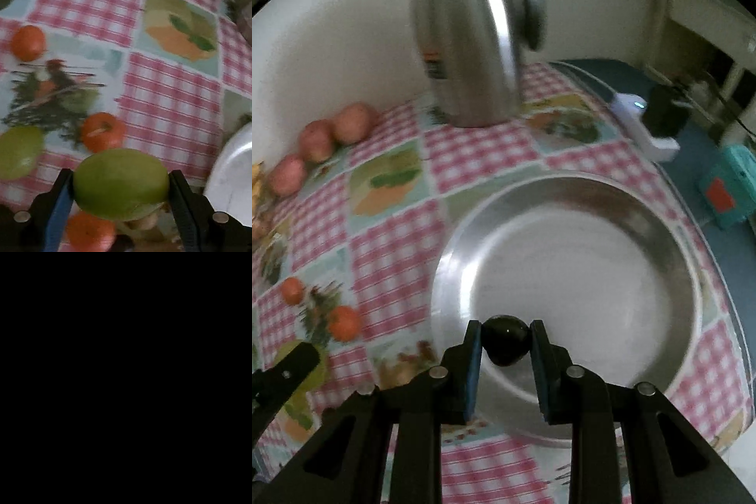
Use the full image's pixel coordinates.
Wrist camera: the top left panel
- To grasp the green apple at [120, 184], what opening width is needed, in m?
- Around 0.045 metres
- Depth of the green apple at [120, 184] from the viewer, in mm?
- Around 95 millimetres
